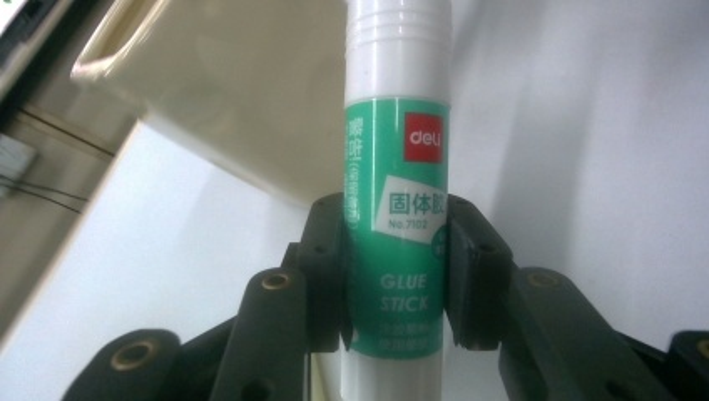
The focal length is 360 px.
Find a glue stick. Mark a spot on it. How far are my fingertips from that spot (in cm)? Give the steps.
Where the fingertips would meet: pixel (385, 224), depth ≈ 11.4 cm
Glue stick: pixel (397, 89), depth ≈ 8.2 cm
Forward = object depth - fingertip depth = 8.2 - 11.4 = -3.2 cm
Right of the fingertips ≈ 0.0 cm
Down from the fingertips ≈ -3.3 cm
Distance = √(forward² + right² + down²) = √((-3.2)² + 0.0² + (-3.3)²) = 4.6 cm
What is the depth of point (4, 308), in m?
1.134
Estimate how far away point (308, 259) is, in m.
0.074
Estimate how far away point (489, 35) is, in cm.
17.7
